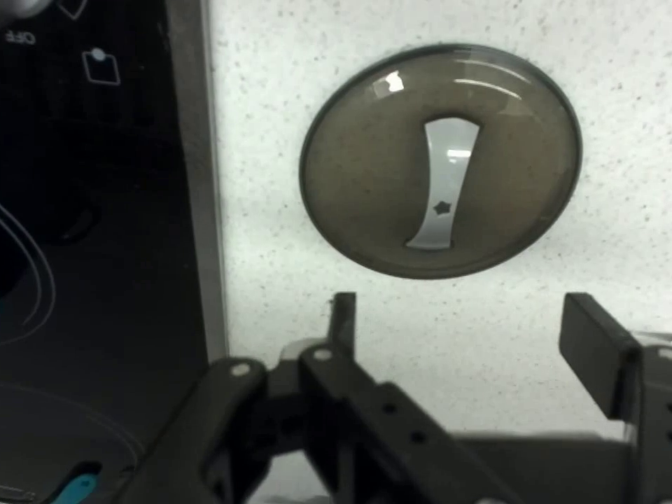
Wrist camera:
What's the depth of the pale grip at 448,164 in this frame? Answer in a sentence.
The pale grip at 448,164 appears at a camera distance of 7.3 inches.

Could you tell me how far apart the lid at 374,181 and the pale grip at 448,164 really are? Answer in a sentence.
The estimated distance from the pale grip at 448,164 to the lid at 374,181 is 1.2 inches.

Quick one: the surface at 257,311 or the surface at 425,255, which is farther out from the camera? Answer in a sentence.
Of the surface at 425,255 and the surface at 257,311, the camera is farther from the surface at 257,311.

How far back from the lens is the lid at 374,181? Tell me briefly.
The lid at 374,181 is at a depth of 7.9 inches.

